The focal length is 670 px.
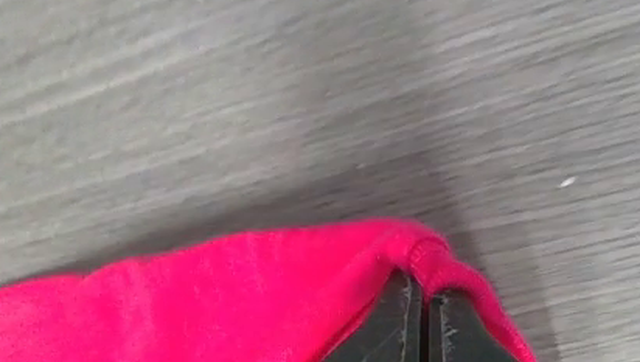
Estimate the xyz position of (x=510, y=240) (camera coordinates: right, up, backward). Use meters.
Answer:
(0.050, -0.015, -0.171)

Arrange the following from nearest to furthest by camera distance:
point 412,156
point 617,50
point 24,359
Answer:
point 617,50 < point 412,156 < point 24,359

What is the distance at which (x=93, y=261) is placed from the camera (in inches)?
8.31

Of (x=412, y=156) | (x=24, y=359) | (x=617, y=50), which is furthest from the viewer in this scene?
(x=24, y=359)

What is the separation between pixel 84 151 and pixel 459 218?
107 millimetres

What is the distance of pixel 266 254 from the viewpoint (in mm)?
186

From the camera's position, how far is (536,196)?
0.544 ft

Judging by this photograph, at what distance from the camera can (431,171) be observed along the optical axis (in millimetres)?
173

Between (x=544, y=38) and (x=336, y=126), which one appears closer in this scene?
(x=544, y=38)

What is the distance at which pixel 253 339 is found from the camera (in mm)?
192

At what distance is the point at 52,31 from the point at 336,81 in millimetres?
79

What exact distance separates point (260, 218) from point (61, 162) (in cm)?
6.0

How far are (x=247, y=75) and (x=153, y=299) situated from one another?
7.0 cm

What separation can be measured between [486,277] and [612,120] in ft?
0.172

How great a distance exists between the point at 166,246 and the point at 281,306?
0.130ft

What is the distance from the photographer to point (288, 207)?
0.188 metres

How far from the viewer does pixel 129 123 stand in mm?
196

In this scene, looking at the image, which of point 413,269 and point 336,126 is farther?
point 336,126

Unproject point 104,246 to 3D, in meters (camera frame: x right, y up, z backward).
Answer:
(-0.061, -0.019, -0.209)

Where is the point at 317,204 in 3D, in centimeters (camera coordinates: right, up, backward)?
(0.0, -0.6, -18.5)

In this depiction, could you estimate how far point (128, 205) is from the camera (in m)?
0.203

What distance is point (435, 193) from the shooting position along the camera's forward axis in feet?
0.571

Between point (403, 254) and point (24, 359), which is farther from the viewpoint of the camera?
point (24, 359)
